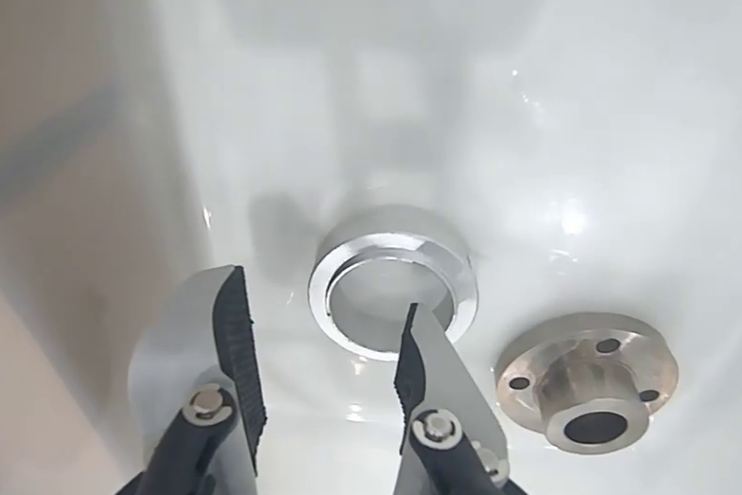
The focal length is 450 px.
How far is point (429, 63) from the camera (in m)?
0.100
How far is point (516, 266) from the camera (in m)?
0.131
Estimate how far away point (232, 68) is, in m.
0.107
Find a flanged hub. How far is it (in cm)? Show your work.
Position in the image: (588, 380)
Edges: (547, 440), (621, 316)
Span in pixels = √((621 - 547)² + (440 - 316)²) = 144 px
Actual span ≈ 4.5 cm
Distance = focal length · actual span / span in pixels = 450 · 4.5 / 144 = 14.1 cm
